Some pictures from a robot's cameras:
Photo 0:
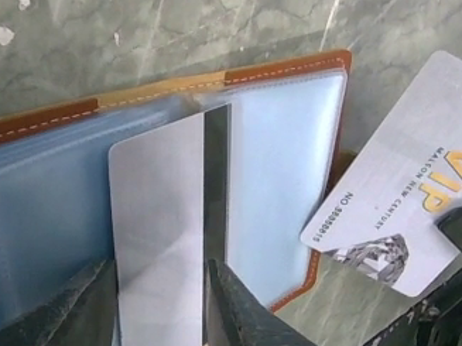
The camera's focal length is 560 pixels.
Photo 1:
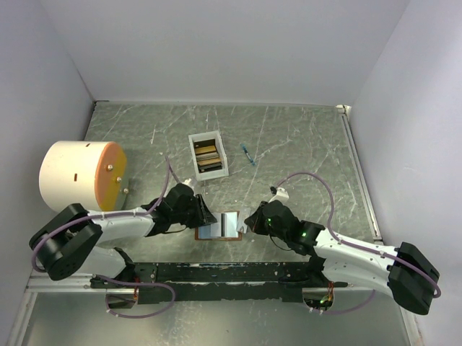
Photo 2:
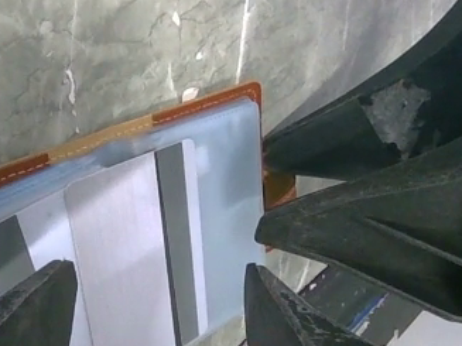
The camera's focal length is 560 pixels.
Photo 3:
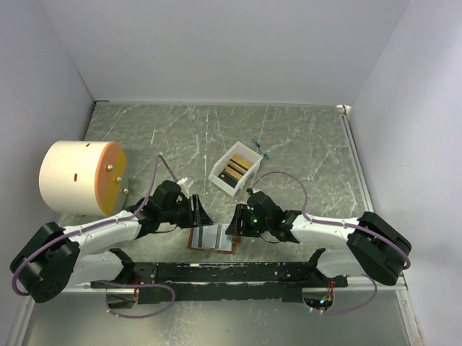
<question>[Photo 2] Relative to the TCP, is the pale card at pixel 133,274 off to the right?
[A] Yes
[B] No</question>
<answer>[B] No</answer>
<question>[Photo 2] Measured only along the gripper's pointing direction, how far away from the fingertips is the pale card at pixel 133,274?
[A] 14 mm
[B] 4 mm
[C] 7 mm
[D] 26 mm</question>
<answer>[D] 26 mm</answer>
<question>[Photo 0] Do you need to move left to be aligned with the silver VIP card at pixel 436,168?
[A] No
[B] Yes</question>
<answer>[A] No</answer>
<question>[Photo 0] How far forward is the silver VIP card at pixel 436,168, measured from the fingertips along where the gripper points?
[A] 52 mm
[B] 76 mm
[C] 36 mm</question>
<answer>[A] 52 mm</answer>
